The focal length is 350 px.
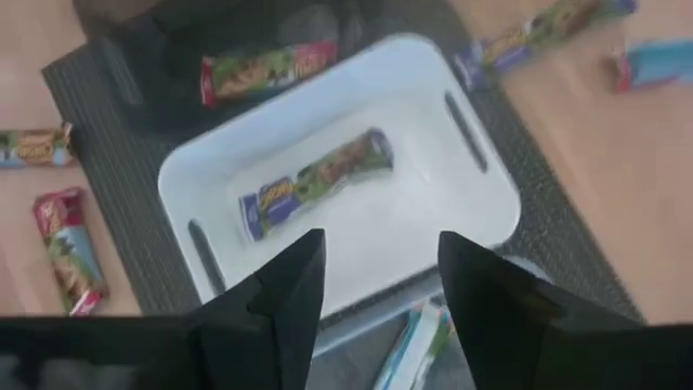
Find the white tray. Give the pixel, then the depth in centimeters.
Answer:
(455, 206), 27.7 centimeters

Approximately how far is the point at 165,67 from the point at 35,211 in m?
0.169

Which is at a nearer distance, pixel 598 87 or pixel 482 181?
pixel 482 181

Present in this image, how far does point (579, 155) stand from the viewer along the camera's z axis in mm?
276

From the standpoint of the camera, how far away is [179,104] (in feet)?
1.033

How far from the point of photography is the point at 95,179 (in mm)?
319

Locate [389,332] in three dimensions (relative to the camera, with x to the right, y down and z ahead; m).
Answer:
(0.035, 0.108, 0.278)

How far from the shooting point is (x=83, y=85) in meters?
0.329

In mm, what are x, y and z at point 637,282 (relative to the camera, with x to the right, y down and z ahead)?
(222, 66, 263)

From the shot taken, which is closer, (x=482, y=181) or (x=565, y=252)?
(x=482, y=181)

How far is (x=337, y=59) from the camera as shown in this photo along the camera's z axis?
11.21 inches

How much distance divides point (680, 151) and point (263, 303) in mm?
346

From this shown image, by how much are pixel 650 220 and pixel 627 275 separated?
0.046 m

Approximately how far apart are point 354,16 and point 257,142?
0.472 feet

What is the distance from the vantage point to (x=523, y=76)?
0.938 ft

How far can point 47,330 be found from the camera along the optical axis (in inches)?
1.40

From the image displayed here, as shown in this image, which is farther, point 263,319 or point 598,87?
point 598,87

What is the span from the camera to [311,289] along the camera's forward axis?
0.084m
